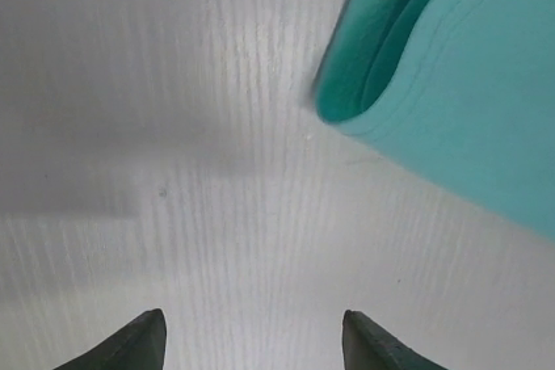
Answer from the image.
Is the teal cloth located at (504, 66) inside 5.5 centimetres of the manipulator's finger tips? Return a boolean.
false
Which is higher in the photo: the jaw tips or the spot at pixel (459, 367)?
the jaw tips
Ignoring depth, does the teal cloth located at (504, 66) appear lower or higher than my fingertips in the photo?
higher
